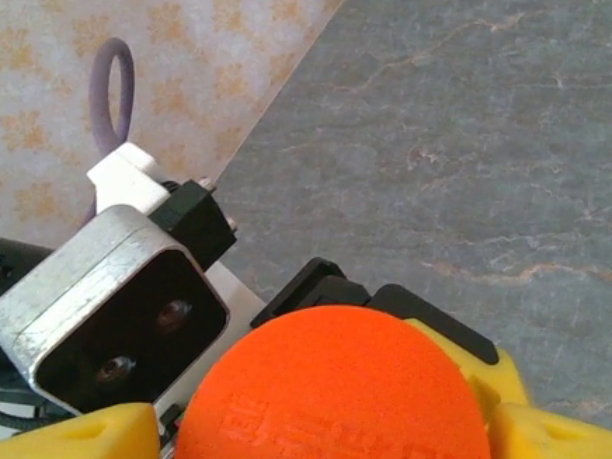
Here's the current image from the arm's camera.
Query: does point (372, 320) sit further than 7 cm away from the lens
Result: Yep
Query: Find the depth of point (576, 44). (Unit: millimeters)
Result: 515 mm from the camera.
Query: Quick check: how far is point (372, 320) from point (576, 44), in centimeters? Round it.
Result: Approximately 53 cm.
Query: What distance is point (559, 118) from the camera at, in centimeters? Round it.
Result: The depth is 49 cm.
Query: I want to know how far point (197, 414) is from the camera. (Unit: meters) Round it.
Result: 0.09 m.
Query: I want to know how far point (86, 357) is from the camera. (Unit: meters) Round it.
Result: About 0.12 m.
